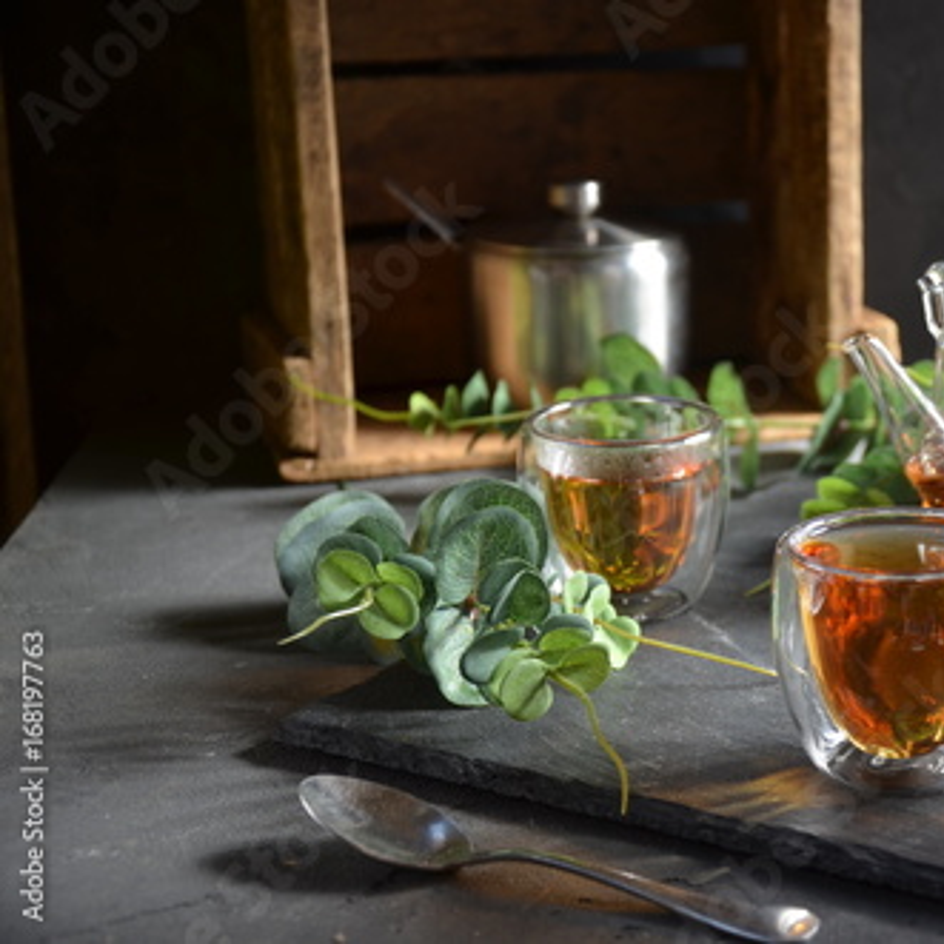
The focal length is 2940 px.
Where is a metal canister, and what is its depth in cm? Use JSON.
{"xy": [574, 292], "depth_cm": 111.1}
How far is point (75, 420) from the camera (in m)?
1.192
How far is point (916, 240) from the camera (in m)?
1.264
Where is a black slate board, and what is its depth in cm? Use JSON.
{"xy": [828, 825], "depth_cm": 73.7}
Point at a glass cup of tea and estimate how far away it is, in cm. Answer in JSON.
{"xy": [902, 643], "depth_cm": 75.3}
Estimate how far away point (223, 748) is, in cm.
80.8
